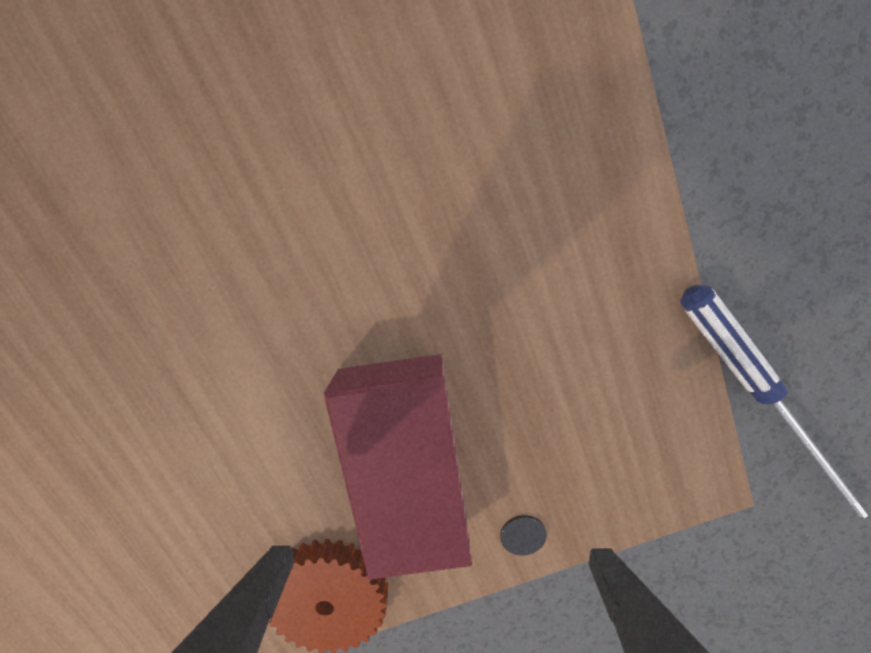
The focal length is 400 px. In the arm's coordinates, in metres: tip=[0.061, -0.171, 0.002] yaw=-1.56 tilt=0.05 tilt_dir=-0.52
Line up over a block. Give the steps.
Block: pixel (400, 465)
Where the gripper would land: (438, 493)
Offset right in the image ≈ -0.014 m
Offset up in the image ≈ 0.011 m
Image right, in the arm's axes = (cos(yaw), sin(yaw)) = (cos(-1.56), sin(-1.56)) = (0.011, -1.000)
Image up, in the arm's axes = (-sin(yaw), cos(yaw)) = (1.000, 0.011)
Move = offset right * image right + offset up * image up = -0.014 * (0.011, -1.000) + 0.011 * (1.000, 0.011) = (0.011, 0.014) m
Target = tip + move = (0.061, -0.171) + (0.011, 0.014) = (0.072, -0.157) m
Distance to move = sqrt(0.011^2 + 0.014^2) = 0.018 m
Lined up before the move (within 0.02 m)? 0.018 < 0.02, so yes
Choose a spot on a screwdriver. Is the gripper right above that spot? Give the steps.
Screwdriver: pixel (750, 367)
Where the gripper would land: (438, 493)
Offset right in the image ≈ 0.113 m
Offset up in the image ≈ 0.042 m
Image right, in the arm's axes = (cos(yaw), sin(yaw)) = (cos(-1.56), sin(-1.56)) = (0.011, -1.000)
Image up, in the arm's axes = (-sin(yaw), cos(yaw)) = (1.000, 0.011)
Move = offset right * image right + offset up * image up = 0.113 * (0.011, -1.000) + 0.042 * (1.000, 0.011) = (0.043, -0.113) m
Target = tip + move = (0.061, -0.171) + (0.043, -0.113) = (0.104, -0.284) m
Distance to move = sqrt(0.043^2 + (-0.113)^2) = 0.121 m
Lined up (within 0.02 m)? 0.121 >= 0.02, so no
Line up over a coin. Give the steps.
Coin: pixel (523, 535)
Where the gripper would land: (438, 493)
Offset right in the image ≈ 0.038 m
Offset up in the image ≈ -0.040 m
Image right, in the arm's axes = (cos(yaw), sin(yaw)) = (cos(-1.56), sin(-1.56)) = (0.011, -1.000)
Image up, in the arm's axes = (-sin(yaw), cos(yaw)) = (1.000, 0.011)
Move = offset right * image right + offset up * image up = 0.038 * (0.011, -1.000) + (-0.040) * (1.000, 0.011) = (-0.040, -0.038) m
Target = tip + move = (0.061, -0.171) + (-0.040, -0.038) = (0.021, -0.209) m
Distance to move = sqrt((-0.040)^2 + (-0.038)^2) = 0.055 m
Lined up before the move (within 0.02 m)? 0.055 >= 0.02, so no
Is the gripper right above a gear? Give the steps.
Gear: pixel (334, 584)
Where the gripper would land: (438, 493)
Offset right in the image ≈ -0.045 m
Offset up in the image ≈ -0.057 m
Image right, in the arm's axes = (cos(yaw), sin(yaw)) = (cos(-1.56), sin(-1.56)) = (0.011, -1.000)
Image up, in the arm's axes = (-sin(yaw), cos(yaw)) = (1.000, 0.011)
Move = offset right * image right + offset up * image up = -0.045 * (0.011, -1.000) + (-0.057) * (1.000, 0.011) = (-0.057, 0.044) m
Target = tip + move = (0.061, -0.171) + (-0.057, 0.044) = (0.004, -0.127) m
Distance to move = sqrt((-0.057)^2 + 0.044^2) = 0.072 m
Lined up (within 0.02 m)? 0.072 >= 0.02, so no
